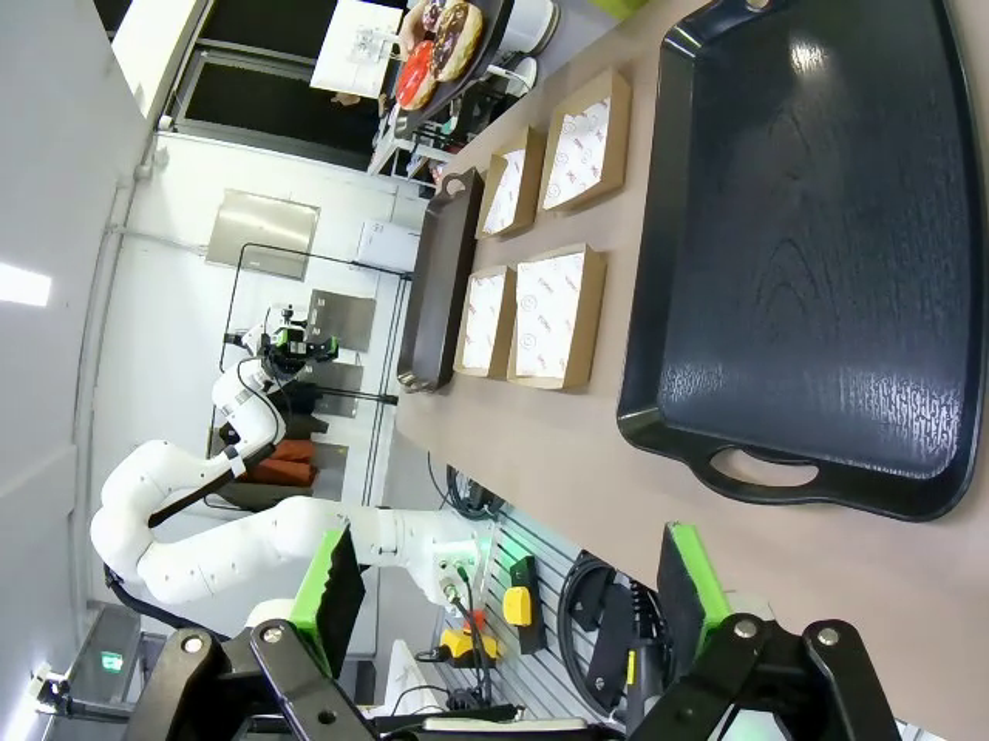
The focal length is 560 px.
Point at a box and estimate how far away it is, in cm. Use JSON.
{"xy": [572, 343], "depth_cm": 53.6}
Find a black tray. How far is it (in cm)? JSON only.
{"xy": [455, 219], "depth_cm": 96.1}
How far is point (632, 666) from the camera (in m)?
0.55
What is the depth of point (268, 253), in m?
3.74
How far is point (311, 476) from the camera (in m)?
3.95
